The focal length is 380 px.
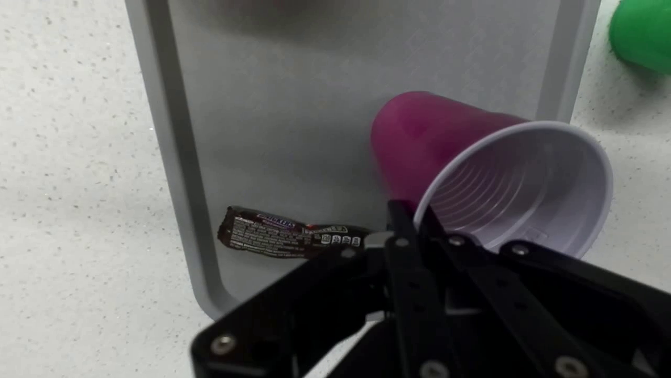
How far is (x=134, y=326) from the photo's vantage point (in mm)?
345

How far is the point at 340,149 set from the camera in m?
0.296

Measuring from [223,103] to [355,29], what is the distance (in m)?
0.105

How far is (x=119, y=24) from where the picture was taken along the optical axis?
0.242 m

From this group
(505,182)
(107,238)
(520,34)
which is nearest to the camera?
(505,182)

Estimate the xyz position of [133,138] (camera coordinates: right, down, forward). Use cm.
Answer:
(-14.7, -3.3, 27.4)

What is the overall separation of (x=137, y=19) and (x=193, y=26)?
0.032m

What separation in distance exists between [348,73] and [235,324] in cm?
21.6

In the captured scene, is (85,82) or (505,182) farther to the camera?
(85,82)

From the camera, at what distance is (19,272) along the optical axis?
30.6cm

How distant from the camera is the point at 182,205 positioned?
0.282 m

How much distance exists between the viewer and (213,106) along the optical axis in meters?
0.269

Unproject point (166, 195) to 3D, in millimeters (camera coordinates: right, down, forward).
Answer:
(-133, 8, 296)

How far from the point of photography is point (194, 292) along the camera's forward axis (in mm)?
318

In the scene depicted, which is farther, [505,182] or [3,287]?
[3,287]

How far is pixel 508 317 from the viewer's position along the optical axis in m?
0.084

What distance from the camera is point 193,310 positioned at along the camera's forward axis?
34.7cm

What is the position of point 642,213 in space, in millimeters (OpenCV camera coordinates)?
(295, 28, 372)

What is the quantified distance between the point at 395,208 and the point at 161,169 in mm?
204

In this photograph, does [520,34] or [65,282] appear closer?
[520,34]

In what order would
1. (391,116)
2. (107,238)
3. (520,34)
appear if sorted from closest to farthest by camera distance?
1. (391,116)
2. (520,34)
3. (107,238)

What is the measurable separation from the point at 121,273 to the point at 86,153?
0.107 meters

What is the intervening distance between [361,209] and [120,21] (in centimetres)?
21.5
